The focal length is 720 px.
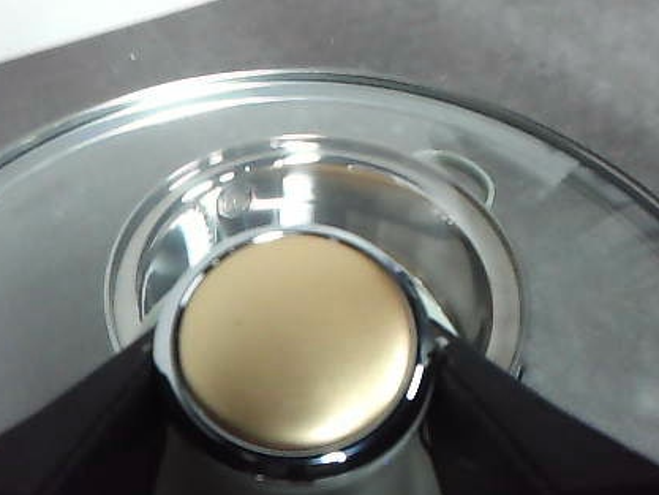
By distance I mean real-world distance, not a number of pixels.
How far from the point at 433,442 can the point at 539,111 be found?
2.187 ft

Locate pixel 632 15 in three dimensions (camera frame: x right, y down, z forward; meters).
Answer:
(0.358, -0.276, 0.856)

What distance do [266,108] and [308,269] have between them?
110 mm

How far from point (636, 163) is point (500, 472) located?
0.660m

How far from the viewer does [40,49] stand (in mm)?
748

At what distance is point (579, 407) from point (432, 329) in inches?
17.67

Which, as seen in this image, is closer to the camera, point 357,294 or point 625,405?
point 357,294

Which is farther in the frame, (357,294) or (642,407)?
(642,407)

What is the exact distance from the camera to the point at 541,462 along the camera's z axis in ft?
0.282

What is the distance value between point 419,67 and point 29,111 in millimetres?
408

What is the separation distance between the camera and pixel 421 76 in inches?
29.97

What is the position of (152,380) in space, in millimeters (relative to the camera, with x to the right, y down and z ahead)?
(-27, 20, 110)

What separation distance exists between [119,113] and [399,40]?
649 mm

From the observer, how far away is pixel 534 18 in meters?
0.843

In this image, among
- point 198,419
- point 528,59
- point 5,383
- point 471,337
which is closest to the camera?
point 198,419

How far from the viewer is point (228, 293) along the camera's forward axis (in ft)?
0.356

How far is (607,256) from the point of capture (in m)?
0.610

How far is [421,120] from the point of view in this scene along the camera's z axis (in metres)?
0.216

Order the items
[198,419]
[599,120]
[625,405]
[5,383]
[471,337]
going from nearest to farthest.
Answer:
[198,419]
[471,337]
[5,383]
[625,405]
[599,120]

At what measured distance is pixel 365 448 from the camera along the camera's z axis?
0.317 ft

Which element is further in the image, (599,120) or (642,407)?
(599,120)

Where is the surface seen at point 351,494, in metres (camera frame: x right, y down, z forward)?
(0.003, 0.038, 0.114)

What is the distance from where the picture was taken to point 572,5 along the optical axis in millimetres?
865
